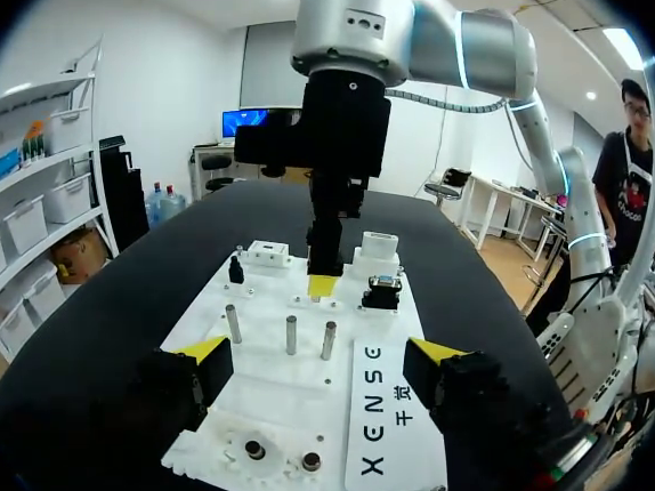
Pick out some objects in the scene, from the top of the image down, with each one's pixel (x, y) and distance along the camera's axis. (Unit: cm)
- computer monitor: [233, 120], 259.5 cm
- black stool: [211, 163], 194.7 cm
- black stool: [453, 182], 189.7 cm
- white connector block: [374, 246], 29.8 cm
- white connector block: [259, 252], 31.8 cm
- small black plug: [235, 272], 25.5 cm
- metal peg: [231, 312], 18.2 cm
- metal peg: [291, 320], 17.6 cm
- metal peg: [330, 329], 17.2 cm

